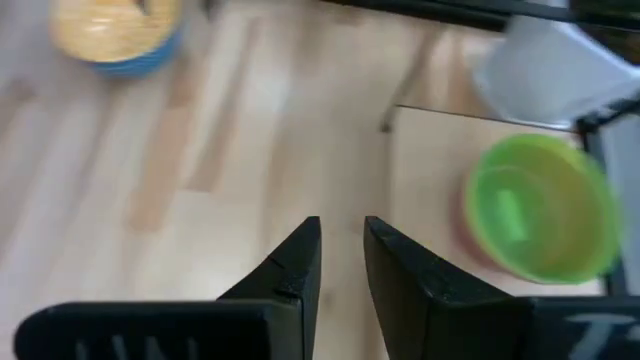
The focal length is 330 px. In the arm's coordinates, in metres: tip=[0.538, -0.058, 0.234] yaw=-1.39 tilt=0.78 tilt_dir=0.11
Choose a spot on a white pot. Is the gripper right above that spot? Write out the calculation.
White pot: pixel (550, 76)
Going straight down, the gripper lands at: (315, 291)
Error right in the image ~ 0.212 m
Error up in the image ~ 0.182 m
Image right, in the arm's axes = (cos(yaw), sin(yaw)) = (cos(-1.39), sin(-1.39)) = (0.180, -0.984)
Image up, in the arm's axes = (-sin(yaw), cos(yaw)) = (0.984, 0.180)
Move = error right * image right + error up * image up = 0.212 * (0.180, -0.984) + 0.182 * (0.984, 0.180) = (0.217, -0.176) m
Target = tip + move = (0.538, -0.058) + (0.217, -0.176) = (0.755, -0.234) m
Length of the move = sqrt(0.217**2 + (-0.176)**2) = 0.279 m
Lined up (within 0.02 m)? 0.279 >= 0.02, so no
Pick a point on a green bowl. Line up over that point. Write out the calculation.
Green bowl: pixel (541, 214)
Going straight down, the gripper lands at: (315, 291)
Error right in the image ~ 0.187 m
Error up in the image ~ 0.056 m
Image right, in the arm's axes = (cos(yaw), sin(yaw)) = (cos(-1.39), sin(-1.39)) = (0.180, -0.984)
Image up, in the arm's axes = (-sin(yaw), cos(yaw)) = (0.984, 0.180)
Move = error right * image right + error up * image up = 0.187 * (0.180, -0.984) + 0.056 * (0.984, 0.180) = (0.089, -0.174) m
Target = tip + move = (0.538, -0.058) + (0.089, -0.174) = (0.627, -0.232) m
Length of the move = sqrt(0.089**2 + (-0.174)**2) = 0.195 m
Lined up before the move (within 0.02 m)? 0.195 >= 0.02, so no
